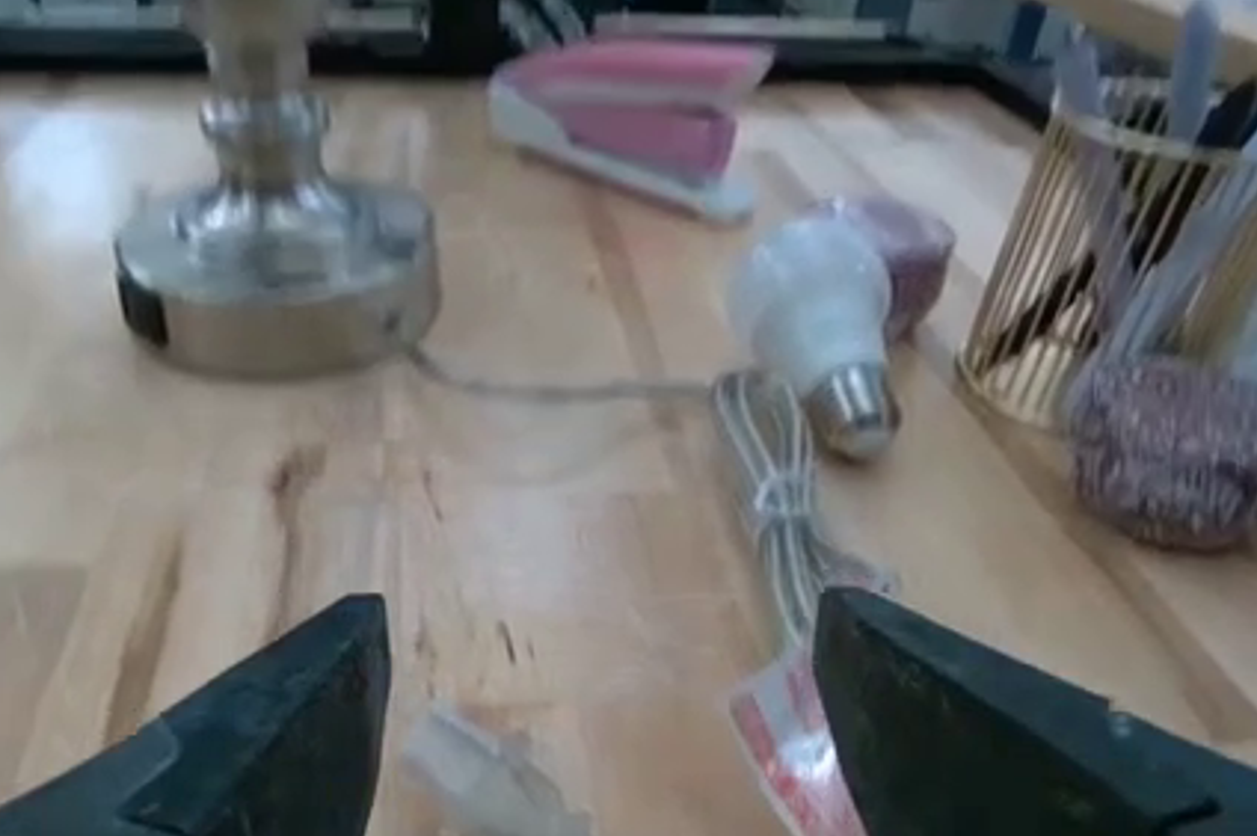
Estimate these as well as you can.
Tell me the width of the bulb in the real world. About 4.9 cm, judging by the image.
